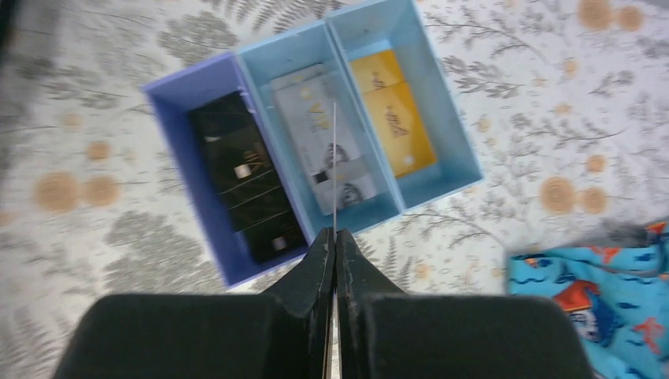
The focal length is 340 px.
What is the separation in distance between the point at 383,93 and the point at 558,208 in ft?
0.716

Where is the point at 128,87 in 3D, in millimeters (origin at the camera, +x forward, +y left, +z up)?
(328, 203, 103)

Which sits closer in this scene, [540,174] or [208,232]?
[208,232]

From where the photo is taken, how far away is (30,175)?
0.318 meters

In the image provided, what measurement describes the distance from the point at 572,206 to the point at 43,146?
0.529 meters

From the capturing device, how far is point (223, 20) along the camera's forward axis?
13.25 inches

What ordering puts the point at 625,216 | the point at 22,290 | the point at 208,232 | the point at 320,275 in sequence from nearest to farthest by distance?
the point at 320,275, the point at 208,232, the point at 22,290, the point at 625,216

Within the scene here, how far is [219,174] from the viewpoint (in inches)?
12.08

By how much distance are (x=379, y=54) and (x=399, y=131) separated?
3.15 inches

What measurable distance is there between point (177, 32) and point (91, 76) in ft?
0.304

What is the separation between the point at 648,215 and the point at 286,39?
16.03 inches

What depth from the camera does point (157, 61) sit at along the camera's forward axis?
1.084 feet

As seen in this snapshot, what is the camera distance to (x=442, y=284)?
0.341 meters

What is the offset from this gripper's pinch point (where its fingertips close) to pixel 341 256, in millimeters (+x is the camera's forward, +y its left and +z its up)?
(-42, -2, -1)

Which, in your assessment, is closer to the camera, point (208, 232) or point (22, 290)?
point (208, 232)

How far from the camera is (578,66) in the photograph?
36.0 cm

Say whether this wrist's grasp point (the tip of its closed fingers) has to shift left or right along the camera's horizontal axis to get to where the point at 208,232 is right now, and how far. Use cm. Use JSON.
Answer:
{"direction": "left", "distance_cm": 9.7}

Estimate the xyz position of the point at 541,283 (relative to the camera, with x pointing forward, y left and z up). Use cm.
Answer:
(31.9, -19.2, -8.5)

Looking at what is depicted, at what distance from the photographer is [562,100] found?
1.173ft

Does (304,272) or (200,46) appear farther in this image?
(200,46)

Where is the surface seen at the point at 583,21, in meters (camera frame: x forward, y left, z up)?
(0.363, -0.264, 0.184)

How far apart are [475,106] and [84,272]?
1.363ft

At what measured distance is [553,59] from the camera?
0.359 metres

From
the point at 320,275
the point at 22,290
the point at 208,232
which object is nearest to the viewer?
the point at 320,275

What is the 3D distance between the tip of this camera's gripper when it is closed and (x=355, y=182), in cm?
17.6

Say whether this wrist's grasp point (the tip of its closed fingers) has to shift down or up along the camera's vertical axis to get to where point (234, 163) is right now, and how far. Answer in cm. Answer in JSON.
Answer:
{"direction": "up", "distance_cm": 4.6}

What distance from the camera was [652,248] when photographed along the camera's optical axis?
31.0 centimetres
